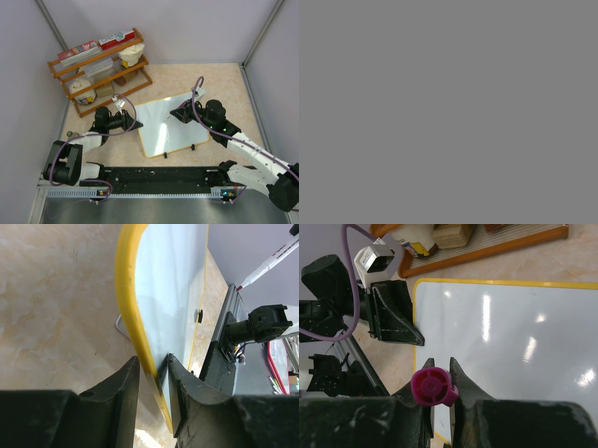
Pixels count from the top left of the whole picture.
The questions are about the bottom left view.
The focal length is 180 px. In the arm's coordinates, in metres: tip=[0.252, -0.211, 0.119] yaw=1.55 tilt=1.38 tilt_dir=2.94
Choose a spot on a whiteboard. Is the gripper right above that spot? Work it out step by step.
Whiteboard: pixel (136, 317)
Where the gripper would land: (92, 379)
Gap right in the picture ≈ -0.062 m, ignoring height (the point only appears right of the landing spot because of the viewpoint)
Gap up in the picture ≈ -0.009 m, ignoring height (the point only appears above the landing spot because of the viewpoint)
Picture right, in the arm's axes = (cos(yaw), sin(yaw)) = (cos(1.55), sin(1.55)) = (0.021, 1.000)
Picture up, in the arm's axes = (-sin(yaw), cos(yaw)) = (-1.000, 0.021)
Move = gap right × picture right + gap up × picture up = -0.062 × (0.021, 1.000) + (-0.009) × (-1.000, 0.021) = (0.008, -0.062) m
Goal = tip + move = (0.252, -0.211) + (0.008, -0.062) = (0.260, -0.273) m
Length of the move = √(0.008² + (-0.062)²) = 0.063 m
Lined up (within 0.02 m)? 0.063 ≥ 0.02, so no
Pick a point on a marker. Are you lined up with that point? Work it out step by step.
Marker: pixel (270, 263)
Where the gripper would land: (92, 379)
Gap right in the picture ≈ 0.079 m
Gap up in the picture ≈ 0.098 m
Picture right, in the arm's axes = (cos(yaw), sin(yaw)) = (cos(1.55), sin(1.55)) = (0.021, 1.000)
Picture up, in the arm's axes = (-sin(yaw), cos(yaw)) = (-1.000, 0.021)
Move = gap right × picture right + gap up × picture up = 0.079 × (0.021, 1.000) + 0.098 × (-1.000, 0.021) = (-0.096, 0.081) m
Goal = tip + move = (0.252, -0.211) + (-0.096, 0.081) = (0.156, -0.130) m
Length of the move = √((-0.096)² + 0.081²) = 0.126 m
Lined up (within 0.02 m)? 0.126 ≥ 0.02, so no
